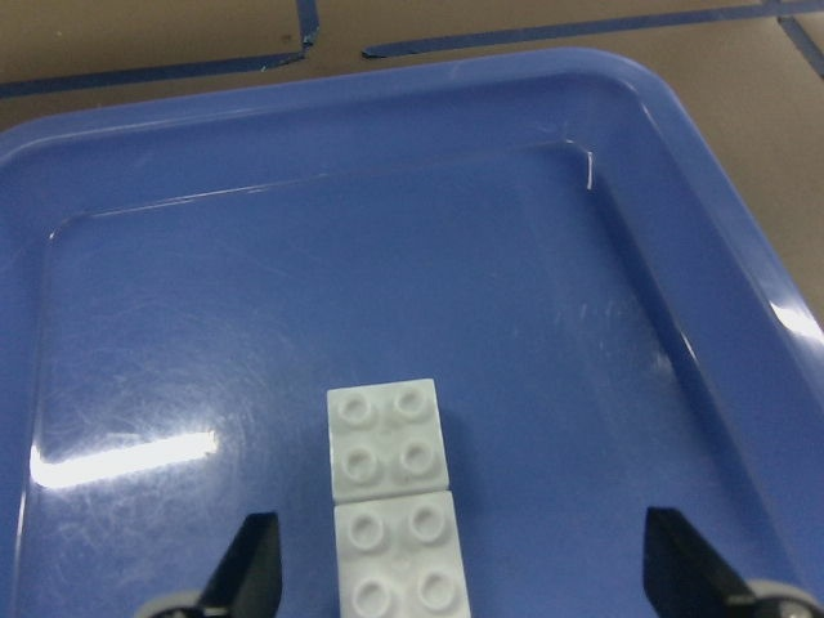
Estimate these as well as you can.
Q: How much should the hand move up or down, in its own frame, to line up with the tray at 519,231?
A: up 7.9 cm
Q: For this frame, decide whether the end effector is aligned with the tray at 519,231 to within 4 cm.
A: no
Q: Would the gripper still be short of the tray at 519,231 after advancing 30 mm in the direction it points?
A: yes
